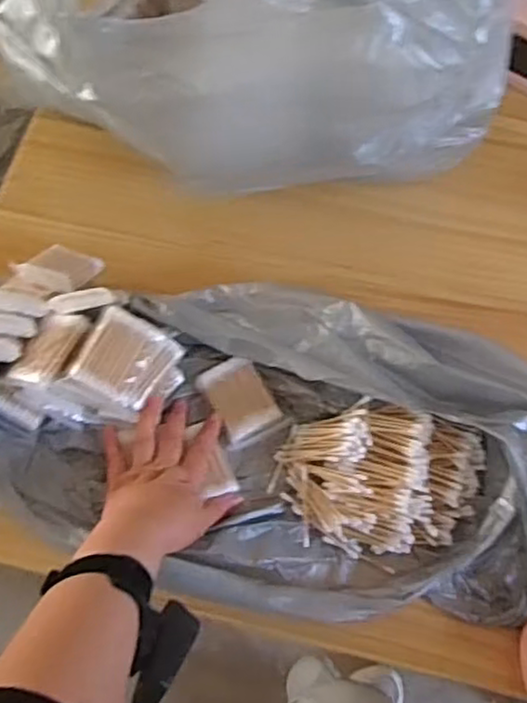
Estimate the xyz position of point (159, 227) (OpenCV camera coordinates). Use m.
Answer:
(-0.114, -0.135, 0.753)

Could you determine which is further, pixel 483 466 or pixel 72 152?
pixel 72 152

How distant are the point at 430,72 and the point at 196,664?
35.70 inches

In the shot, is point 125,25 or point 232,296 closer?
point 125,25

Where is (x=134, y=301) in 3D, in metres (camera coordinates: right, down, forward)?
(-0.129, -0.049, 0.678)

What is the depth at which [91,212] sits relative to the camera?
29.79 inches

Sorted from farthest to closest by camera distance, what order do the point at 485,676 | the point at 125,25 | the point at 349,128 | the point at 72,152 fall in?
the point at 72,152 → the point at 349,128 → the point at 485,676 → the point at 125,25

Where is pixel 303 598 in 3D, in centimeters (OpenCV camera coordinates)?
(3.4, 20.9, 56.3)

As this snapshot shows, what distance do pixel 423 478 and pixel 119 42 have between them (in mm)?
421

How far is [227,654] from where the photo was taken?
3.519 feet

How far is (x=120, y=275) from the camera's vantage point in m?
0.760

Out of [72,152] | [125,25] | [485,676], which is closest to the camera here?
[125,25]

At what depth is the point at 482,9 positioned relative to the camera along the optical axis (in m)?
0.573

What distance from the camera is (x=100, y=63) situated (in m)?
0.534

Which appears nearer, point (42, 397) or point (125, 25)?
point (125, 25)

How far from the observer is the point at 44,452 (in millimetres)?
614

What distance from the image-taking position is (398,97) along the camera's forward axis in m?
0.535

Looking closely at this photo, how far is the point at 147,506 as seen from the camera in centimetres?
53.1

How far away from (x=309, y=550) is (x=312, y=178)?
1.185 feet

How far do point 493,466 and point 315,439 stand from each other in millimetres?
163

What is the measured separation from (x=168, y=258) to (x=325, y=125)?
0.222 meters

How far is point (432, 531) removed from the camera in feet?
1.943

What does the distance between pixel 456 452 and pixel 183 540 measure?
257 mm
